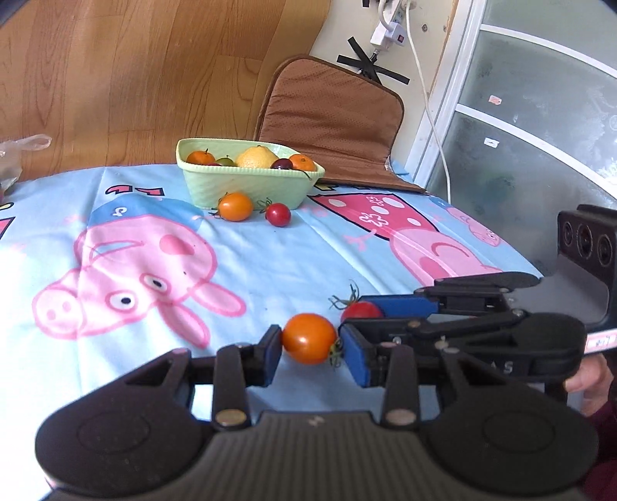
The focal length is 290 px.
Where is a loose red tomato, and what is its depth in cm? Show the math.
Location: (277, 215)
Opposite edges: (265, 215), (291, 215)
Span in the image = 291 - 265 = 26 px
Physical span ≈ 2.7 cm
Distance = focal length * physical span / span in the image = 290 * 2.7 / 26 = 30.1 cm
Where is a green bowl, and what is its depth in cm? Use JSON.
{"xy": [246, 185], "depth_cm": 28.4}
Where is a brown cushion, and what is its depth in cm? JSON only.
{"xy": [328, 123], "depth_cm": 55.4}
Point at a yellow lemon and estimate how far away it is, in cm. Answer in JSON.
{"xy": [257, 157], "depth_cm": 30.9}
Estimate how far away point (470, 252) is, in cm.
38.9
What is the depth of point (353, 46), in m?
0.477
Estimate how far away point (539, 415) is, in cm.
4.6
